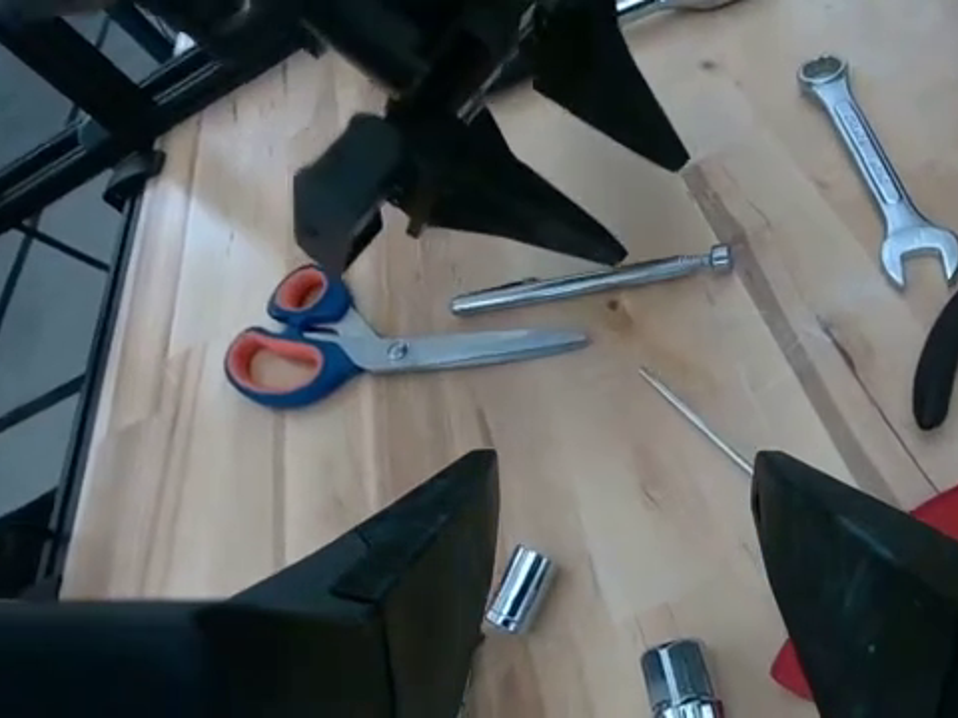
Taking max over x of the image's centre point and the scissors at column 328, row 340, which would be picked, the object or the centre?
the centre
From the camera's view, to which side is the scissors displaced from the gripper, left or right?
left
